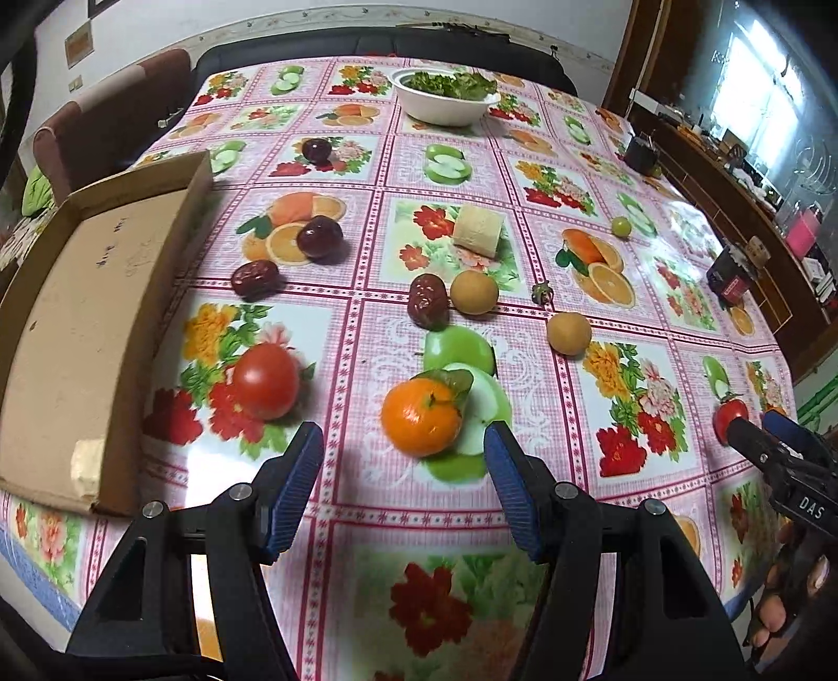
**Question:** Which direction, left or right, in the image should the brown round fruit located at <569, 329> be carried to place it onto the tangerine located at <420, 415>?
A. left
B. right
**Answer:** A. left

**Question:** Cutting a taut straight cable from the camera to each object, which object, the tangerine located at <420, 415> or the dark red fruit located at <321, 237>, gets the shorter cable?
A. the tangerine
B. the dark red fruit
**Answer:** A. the tangerine

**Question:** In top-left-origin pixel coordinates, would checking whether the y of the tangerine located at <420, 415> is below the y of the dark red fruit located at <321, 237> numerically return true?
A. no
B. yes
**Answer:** A. no

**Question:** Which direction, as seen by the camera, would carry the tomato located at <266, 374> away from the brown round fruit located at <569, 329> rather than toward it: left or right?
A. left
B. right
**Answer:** A. left

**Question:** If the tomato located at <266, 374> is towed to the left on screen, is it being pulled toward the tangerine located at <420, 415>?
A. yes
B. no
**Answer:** B. no

